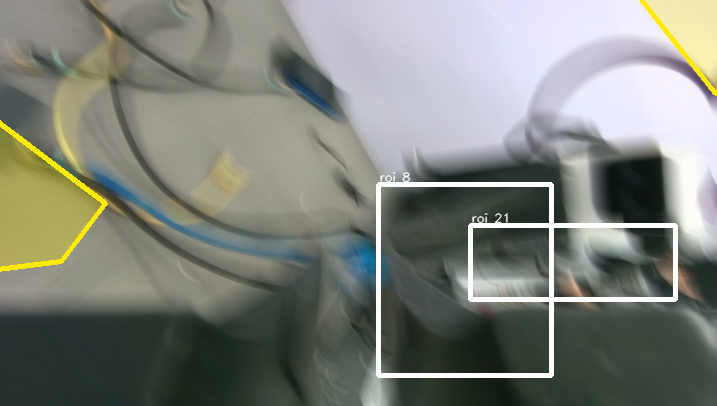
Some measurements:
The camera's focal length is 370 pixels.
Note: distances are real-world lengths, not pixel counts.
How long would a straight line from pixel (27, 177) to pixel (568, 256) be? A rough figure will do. 40 cm
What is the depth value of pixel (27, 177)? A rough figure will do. 30 cm
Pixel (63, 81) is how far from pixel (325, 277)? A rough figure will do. 37 cm
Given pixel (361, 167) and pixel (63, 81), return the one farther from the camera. pixel (361, 167)
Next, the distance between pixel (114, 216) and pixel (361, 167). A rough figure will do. 49 cm
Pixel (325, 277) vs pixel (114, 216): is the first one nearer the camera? yes
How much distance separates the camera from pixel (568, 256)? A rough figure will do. 20 cm
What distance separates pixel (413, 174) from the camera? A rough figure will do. 25 cm
